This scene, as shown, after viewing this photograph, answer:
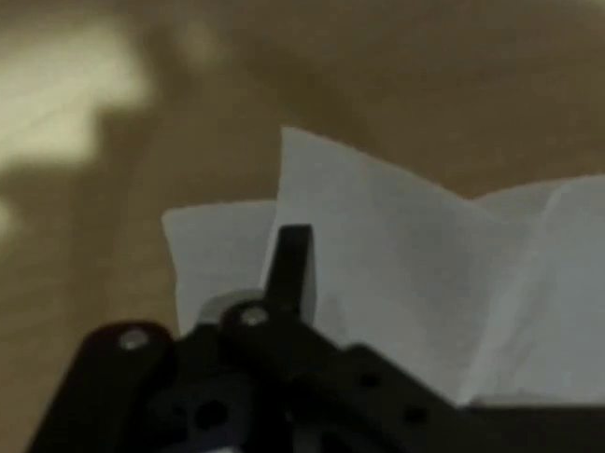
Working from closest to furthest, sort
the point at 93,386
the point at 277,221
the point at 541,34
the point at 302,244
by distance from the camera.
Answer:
the point at 93,386 < the point at 302,244 < the point at 541,34 < the point at 277,221

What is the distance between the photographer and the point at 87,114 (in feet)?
0.64

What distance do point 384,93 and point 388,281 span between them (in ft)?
0.18

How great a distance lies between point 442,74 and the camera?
0.594 feet

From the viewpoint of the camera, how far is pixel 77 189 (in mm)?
200

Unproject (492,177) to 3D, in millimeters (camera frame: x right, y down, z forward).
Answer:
(53, -14, 187)

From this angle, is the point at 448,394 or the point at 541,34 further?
the point at 448,394

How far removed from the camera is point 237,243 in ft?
0.65

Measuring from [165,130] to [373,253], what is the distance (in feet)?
0.22

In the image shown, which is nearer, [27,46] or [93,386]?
[93,386]

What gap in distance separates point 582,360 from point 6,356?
169 mm

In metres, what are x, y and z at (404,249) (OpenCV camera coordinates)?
(0.029, 0.006, 0.194)

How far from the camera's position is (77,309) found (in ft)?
0.68

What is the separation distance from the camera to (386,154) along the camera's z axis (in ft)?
0.62

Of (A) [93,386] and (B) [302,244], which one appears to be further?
(B) [302,244]

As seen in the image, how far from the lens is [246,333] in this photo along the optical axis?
114 mm

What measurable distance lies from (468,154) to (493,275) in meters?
0.04

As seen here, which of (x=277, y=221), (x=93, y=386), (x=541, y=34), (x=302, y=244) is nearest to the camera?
(x=93, y=386)

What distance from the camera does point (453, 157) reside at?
0.19 metres

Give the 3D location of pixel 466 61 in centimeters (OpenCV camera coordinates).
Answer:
(4.4, -4.5, 18.0)

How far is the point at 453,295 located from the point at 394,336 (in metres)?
0.02

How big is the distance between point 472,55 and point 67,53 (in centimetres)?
10.9

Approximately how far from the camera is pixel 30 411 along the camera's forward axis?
0.715ft
